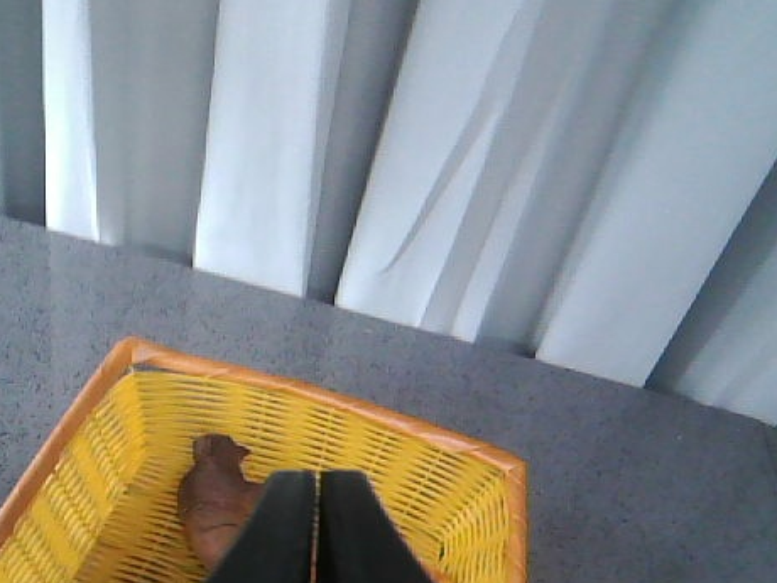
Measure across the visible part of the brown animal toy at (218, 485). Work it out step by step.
Physical size: about 7.1 cm
Edges: (189, 544), (239, 444)
Apparent size = sqrt((239 - 189)^2 + (544 - 444)^2) = 112 px
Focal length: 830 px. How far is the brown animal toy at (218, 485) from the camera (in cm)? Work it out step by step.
Distance from the camera = focal length * physical size / apparent size = 830 * 7.1 / 112 = 52.6 cm
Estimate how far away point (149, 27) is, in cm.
63.5
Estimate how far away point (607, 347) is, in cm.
71.3
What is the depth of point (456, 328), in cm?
74.0
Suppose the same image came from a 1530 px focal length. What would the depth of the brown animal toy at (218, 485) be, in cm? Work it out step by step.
Distance from the camera = focal length * physical size / apparent size = 1530 * 7.1 / 112 = 97.0 cm
